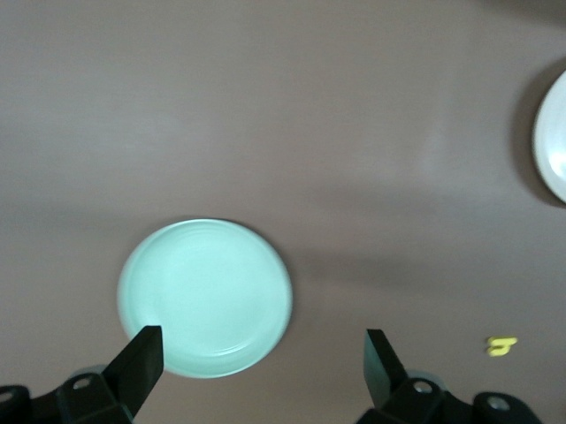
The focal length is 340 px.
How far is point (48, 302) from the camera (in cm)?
42.7
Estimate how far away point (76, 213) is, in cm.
41.3
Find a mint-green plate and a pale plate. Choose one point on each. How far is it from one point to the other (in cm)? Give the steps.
Mint-green plate: at (207, 280), depth ≈ 42.8 cm
Pale plate: at (549, 146), depth ≈ 42.1 cm
Gap in the image plane ≈ 45.7 cm
Depth gap = 42.8 - 42.1 = 0.7 cm
Total distance = √(gap in the image plane² + depth gap²) = √(45.7² + 0.7²) = 45.7 cm
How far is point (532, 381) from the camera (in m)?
0.482
